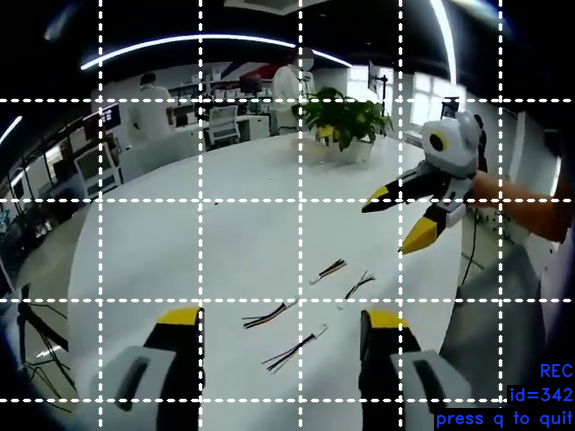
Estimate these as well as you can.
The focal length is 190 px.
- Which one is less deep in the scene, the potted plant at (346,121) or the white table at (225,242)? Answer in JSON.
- {"value": "white table"}
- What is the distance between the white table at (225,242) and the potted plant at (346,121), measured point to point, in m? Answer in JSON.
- {"value_m": 0.606}
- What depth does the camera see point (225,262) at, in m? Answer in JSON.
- {"value_m": 0.326}
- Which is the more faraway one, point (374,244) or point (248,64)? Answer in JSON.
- {"value": "point (248,64)"}
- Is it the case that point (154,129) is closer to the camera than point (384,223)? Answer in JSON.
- {"value": false}
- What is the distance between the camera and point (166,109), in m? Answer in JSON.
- {"value_m": 1.776}
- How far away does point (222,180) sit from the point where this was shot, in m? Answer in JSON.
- {"value_m": 0.621}
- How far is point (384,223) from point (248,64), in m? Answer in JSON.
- {"value_m": 6.063}
